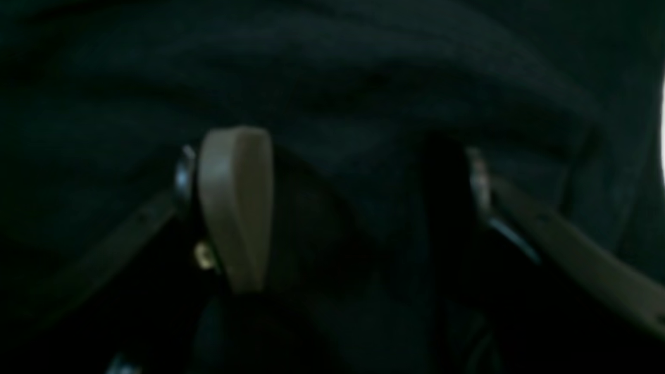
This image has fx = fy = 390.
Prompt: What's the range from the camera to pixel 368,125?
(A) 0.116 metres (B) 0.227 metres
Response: (A) 0.116 metres

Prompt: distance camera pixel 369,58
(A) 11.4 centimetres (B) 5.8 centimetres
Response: (A) 11.4 centimetres

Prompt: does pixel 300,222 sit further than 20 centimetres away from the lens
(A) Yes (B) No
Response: (B) No

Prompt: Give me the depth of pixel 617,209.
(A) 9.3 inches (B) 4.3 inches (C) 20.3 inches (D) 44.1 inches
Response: (B) 4.3 inches

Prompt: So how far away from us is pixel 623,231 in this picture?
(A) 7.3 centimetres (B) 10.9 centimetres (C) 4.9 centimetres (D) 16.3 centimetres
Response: (B) 10.9 centimetres

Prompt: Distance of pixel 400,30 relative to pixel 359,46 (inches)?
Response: 0.5 inches

